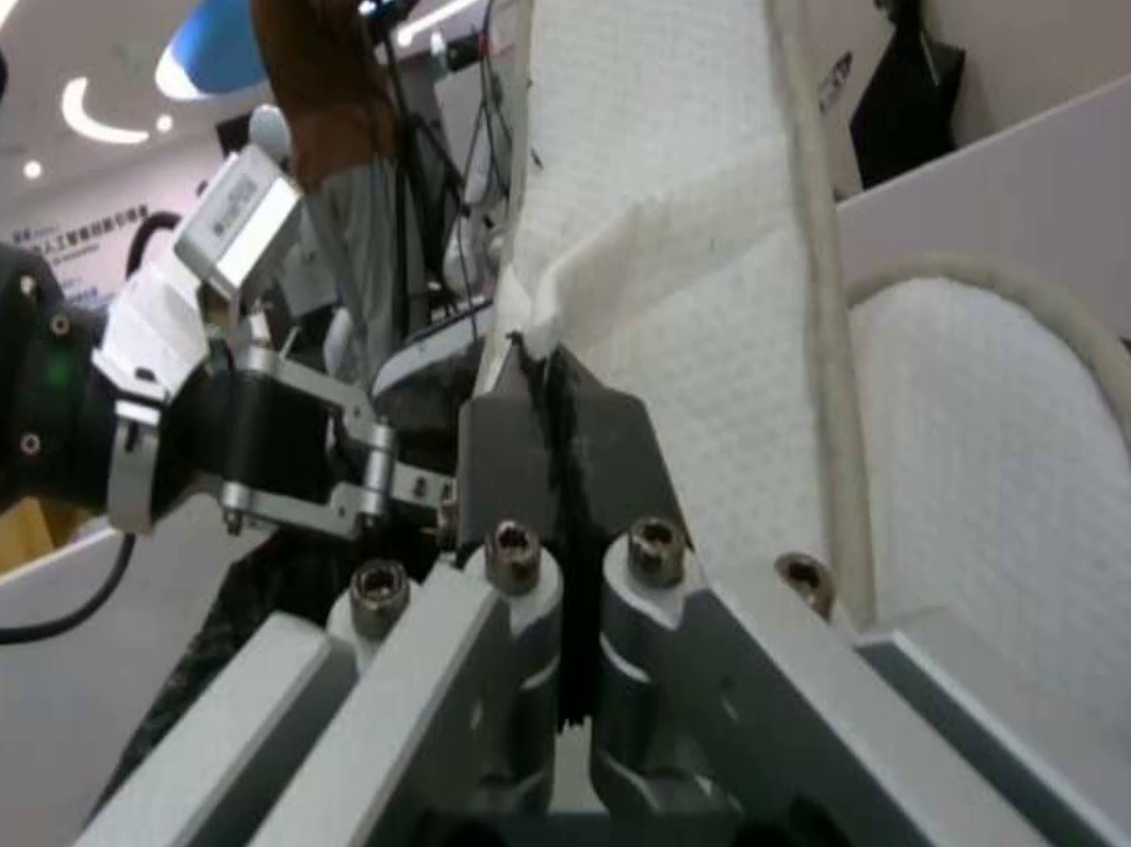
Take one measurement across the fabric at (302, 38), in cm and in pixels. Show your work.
Real size: about 29.0 cm
Edges: (257, 42), (366, 34)
Size in the image = sqrt((366 - 257)^2 + (42 - 34)^2) = 109 px
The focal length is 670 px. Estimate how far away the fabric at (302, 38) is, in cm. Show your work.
Distance from the camera = focal length * real size / size in the image = 670 * 29.0 / 109 = 178.3 cm
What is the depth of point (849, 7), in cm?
147.5
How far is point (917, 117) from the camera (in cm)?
130.2
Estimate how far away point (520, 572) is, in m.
0.089
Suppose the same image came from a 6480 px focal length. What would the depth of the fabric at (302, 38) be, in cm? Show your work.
Distance from the camera = focal length * real size / size in the image = 6480 * 29.0 / 109 = 1724.0 cm
